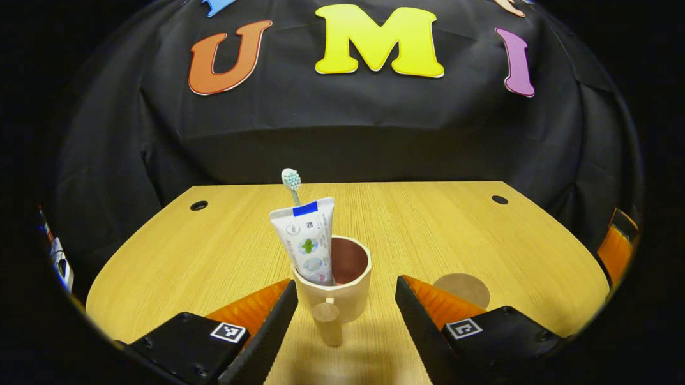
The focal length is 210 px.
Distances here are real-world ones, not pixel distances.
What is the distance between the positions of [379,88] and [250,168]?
0.434 m

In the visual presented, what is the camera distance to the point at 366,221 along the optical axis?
0.395 m

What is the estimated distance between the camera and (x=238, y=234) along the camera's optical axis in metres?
0.347

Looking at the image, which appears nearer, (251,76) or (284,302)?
(284,302)

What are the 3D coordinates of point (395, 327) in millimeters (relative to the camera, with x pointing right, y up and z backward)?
(60, -174, -180)

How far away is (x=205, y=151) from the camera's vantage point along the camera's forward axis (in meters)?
0.515

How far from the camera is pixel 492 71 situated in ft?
1.248

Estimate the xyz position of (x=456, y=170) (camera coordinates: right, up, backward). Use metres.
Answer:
(0.348, 0.081, -0.555)

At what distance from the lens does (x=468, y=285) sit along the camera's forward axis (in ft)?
0.736

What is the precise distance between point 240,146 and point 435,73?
0.597 metres

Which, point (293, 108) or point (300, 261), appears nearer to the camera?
point (300, 261)

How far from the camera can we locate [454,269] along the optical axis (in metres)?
0.258

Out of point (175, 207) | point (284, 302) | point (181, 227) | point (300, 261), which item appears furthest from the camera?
point (175, 207)

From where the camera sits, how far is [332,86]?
46.1cm

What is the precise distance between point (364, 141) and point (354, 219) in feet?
0.798

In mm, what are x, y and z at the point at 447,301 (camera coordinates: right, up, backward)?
(62, -72, -92)

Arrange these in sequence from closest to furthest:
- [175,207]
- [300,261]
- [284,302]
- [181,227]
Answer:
[284,302] → [300,261] → [181,227] → [175,207]

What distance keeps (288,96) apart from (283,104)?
0.092ft

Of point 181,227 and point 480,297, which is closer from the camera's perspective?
point 480,297

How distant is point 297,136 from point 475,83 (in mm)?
551

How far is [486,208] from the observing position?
417 millimetres

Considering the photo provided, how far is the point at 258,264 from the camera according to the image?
10.99 inches

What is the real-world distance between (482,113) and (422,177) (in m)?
0.301
